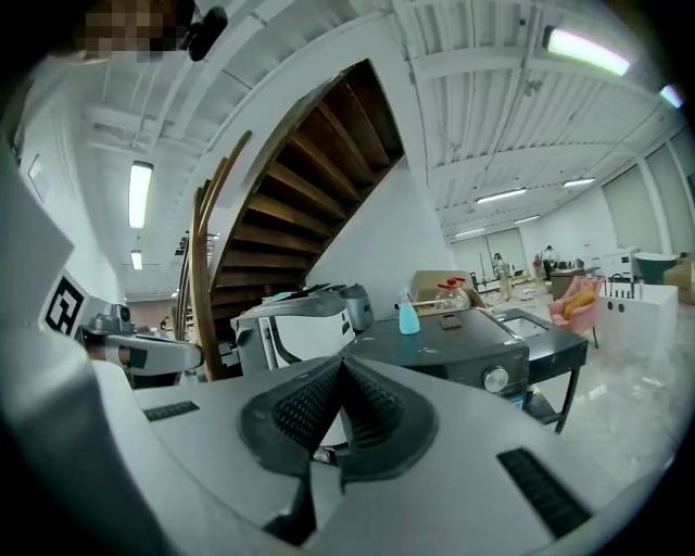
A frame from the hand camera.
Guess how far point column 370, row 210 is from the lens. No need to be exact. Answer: about 194 centimetres
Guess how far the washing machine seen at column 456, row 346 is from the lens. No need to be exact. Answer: about 41 centimetres
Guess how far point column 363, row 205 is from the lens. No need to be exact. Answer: about 197 centimetres
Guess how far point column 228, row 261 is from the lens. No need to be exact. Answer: about 122 centimetres
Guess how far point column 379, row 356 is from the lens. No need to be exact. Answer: about 48 centimetres
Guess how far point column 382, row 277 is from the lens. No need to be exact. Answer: about 192 centimetres
